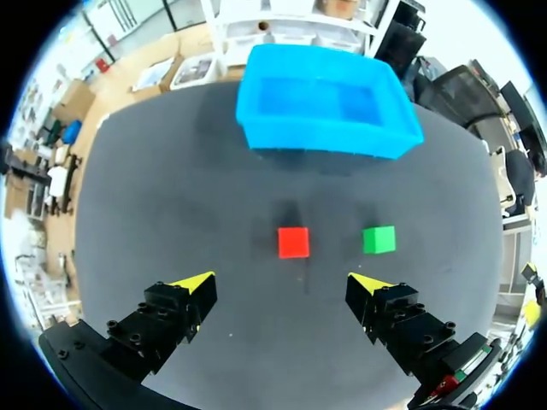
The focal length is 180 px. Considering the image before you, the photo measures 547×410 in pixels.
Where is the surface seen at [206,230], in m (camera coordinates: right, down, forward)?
(-0.091, 0.026, 0.205)

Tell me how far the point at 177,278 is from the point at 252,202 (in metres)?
0.140

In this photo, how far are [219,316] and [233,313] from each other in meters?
0.020

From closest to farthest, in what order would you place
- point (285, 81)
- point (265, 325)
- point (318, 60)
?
point (265, 325)
point (318, 60)
point (285, 81)

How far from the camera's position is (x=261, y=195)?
0.216 m

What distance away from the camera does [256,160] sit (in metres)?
0.224

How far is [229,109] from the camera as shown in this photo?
23.9 centimetres

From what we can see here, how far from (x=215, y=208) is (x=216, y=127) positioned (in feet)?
0.398

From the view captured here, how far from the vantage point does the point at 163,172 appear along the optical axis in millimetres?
215

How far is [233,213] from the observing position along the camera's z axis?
21.0 cm

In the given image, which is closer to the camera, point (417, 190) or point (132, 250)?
point (132, 250)

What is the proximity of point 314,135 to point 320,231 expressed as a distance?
0.112 metres

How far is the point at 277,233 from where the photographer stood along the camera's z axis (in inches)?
8.21

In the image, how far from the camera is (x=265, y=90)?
244 millimetres

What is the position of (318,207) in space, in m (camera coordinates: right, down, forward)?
(0.045, -0.002, 0.216)

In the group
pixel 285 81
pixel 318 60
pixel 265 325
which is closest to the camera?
pixel 265 325

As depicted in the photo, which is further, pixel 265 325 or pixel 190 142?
pixel 190 142

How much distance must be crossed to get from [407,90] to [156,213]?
1.892 m

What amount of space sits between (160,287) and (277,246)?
14.9 cm

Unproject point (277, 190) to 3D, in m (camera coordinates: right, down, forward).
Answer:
(-0.005, -0.023, 0.217)

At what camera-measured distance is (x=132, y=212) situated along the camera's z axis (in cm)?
20.2

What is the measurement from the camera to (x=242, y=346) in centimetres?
18.1
